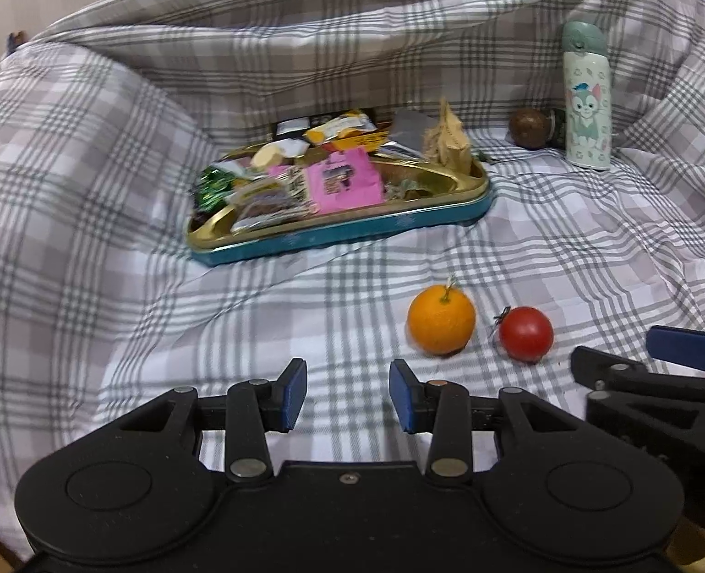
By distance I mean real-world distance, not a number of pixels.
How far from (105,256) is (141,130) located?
6.46 inches

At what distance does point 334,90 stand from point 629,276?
1.302 feet

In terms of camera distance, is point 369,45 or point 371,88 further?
point 371,88

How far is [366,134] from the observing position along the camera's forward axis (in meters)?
0.351

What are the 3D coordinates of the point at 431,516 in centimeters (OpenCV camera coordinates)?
(1.4, 3.9, 4.8)

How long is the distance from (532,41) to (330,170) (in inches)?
12.66

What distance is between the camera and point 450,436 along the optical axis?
7.2 centimetres

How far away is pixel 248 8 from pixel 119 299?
373 mm

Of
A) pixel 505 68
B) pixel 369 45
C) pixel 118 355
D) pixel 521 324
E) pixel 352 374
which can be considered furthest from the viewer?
pixel 505 68

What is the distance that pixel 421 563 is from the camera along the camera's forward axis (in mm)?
38

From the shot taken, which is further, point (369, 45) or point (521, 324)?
point (369, 45)

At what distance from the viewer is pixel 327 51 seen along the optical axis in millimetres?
308

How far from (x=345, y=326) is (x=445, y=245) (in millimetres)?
110

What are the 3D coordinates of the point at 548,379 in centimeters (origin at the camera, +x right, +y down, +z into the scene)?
(12.3, 5.8, 18.4)

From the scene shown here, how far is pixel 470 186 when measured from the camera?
277mm

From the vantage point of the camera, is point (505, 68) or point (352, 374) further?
point (505, 68)

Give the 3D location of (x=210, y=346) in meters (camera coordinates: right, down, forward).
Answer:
(-0.101, 0.043, 0.227)

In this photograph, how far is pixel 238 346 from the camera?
230 millimetres

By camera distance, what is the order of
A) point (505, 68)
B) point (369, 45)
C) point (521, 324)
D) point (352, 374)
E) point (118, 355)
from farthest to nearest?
point (505, 68)
point (369, 45)
point (118, 355)
point (352, 374)
point (521, 324)

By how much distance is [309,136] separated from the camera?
0.384 m

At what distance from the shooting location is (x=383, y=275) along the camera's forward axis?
26.3 centimetres

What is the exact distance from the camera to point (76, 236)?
243 mm

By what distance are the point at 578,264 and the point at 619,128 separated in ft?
0.990
